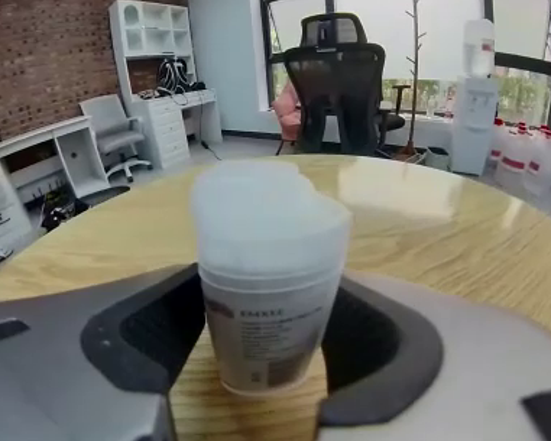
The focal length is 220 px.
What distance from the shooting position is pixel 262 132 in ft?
9.18

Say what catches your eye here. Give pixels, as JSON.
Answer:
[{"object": "upright white cotton swab container", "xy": [266, 260]}]

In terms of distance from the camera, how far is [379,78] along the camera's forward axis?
2.822 ft

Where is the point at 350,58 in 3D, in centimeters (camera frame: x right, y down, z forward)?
(36.9, -72.2, 79.7)

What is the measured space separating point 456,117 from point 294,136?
5.006 feet

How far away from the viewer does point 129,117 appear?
2031 mm

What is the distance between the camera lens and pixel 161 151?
6.883ft

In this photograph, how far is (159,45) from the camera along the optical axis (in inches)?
74.50

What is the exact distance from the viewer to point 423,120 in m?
1.78

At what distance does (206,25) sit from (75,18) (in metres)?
1.72

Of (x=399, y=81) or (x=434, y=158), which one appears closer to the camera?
(x=434, y=158)

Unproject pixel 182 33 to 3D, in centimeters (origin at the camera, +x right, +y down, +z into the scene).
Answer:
(-123.0, -240.4, 202.1)

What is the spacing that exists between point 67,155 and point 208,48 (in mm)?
2323

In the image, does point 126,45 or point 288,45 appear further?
point 288,45

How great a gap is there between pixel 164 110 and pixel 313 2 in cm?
222.2

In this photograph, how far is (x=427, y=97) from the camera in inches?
74.08

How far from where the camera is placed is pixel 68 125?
1223 millimetres

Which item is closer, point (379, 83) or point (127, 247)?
point (127, 247)
